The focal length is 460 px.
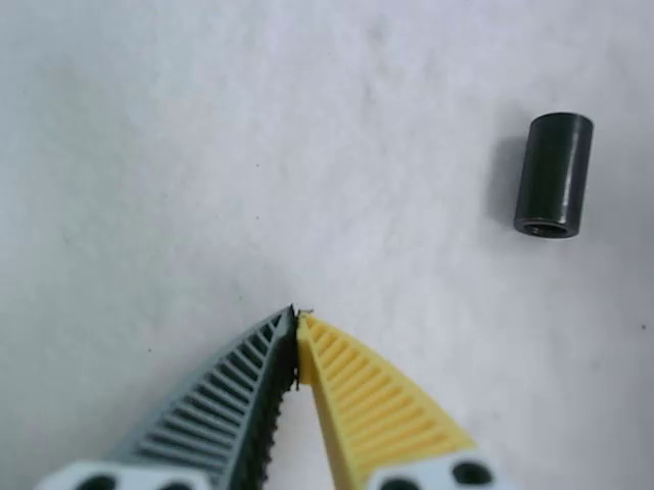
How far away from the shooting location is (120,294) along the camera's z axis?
0.154 meters

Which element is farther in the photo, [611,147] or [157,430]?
[611,147]

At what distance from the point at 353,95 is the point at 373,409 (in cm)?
10.9

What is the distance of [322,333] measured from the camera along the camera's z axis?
0.118 metres

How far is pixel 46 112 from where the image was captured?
6.59 inches

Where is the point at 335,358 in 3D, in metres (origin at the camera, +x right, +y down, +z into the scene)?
(0.002, 0.026, 0.107)

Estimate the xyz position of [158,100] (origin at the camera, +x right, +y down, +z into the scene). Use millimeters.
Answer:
(-61, -53, 165)

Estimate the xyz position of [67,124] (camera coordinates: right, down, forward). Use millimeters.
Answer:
(-94, -44, 166)

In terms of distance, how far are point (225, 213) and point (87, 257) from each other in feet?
0.161

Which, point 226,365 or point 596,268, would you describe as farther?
point 596,268

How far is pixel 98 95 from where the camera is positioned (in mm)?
167

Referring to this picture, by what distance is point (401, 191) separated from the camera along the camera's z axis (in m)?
0.153

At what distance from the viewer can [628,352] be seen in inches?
5.48

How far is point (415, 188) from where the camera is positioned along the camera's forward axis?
152 mm

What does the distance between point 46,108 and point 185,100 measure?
52 mm

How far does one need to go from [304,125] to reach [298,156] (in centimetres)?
1.2

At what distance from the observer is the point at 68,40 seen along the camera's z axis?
170 millimetres

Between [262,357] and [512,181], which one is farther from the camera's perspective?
[512,181]

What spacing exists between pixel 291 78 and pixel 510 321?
0.109m

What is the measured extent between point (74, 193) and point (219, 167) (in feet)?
0.170

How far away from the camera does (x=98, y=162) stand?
0.163m
